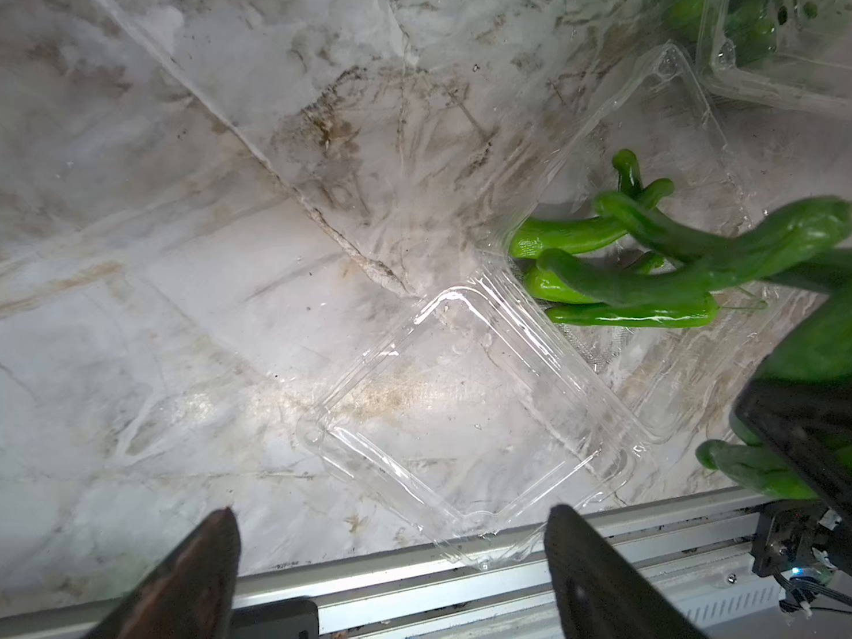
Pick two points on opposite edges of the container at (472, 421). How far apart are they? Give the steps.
Actual span ≈ 15.8 cm
Edges: (393, 509), (573, 350)
Apparent span = sqrt((573 - 393)^2 + (509 - 350)^2) = 240 px
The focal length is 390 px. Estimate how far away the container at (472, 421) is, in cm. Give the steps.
Depth = focal length * actual span / apparent span = 390 * 15.8 / 240 = 25.7 cm
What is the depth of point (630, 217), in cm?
19.9
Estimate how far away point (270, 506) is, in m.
0.232
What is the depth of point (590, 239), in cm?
22.5
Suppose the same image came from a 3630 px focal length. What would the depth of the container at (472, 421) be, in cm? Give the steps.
Depth = focal length * actual span / apparent span = 3630 * 15.8 / 240 = 239.0 cm
